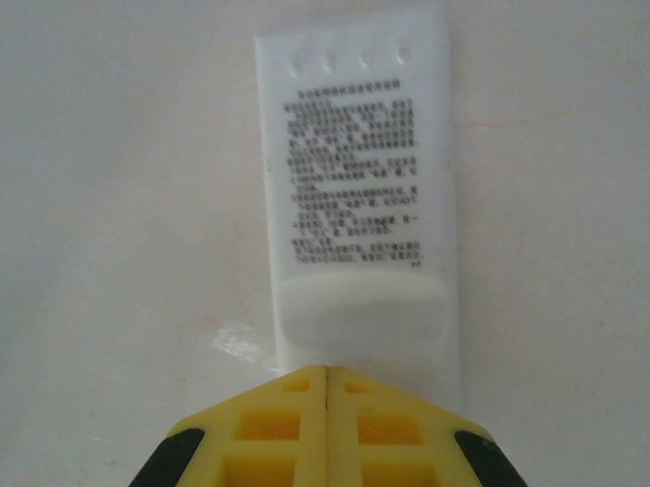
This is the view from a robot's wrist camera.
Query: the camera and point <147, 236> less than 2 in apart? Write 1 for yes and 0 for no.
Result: 0
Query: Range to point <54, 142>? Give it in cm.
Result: About 13.2 cm
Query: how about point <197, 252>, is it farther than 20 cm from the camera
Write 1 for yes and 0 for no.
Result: 0
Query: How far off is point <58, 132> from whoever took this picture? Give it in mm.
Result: About 131 mm
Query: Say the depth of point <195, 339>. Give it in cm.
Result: About 12.8 cm
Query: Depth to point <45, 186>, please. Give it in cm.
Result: About 13.4 cm
